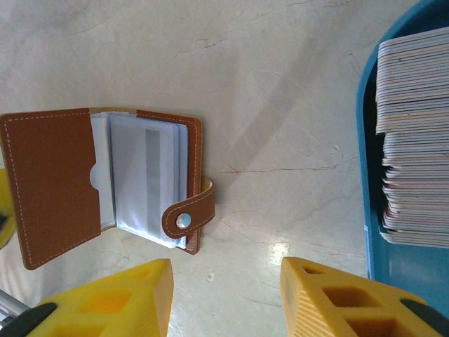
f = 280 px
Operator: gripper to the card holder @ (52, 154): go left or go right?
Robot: Left.
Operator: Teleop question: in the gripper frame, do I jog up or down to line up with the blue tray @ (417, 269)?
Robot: Down.
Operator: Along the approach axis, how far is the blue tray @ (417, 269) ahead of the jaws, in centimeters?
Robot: 3.8 cm.
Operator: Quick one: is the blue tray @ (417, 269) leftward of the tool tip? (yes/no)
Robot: No.
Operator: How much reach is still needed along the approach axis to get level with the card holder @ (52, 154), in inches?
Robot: 3.6 in.
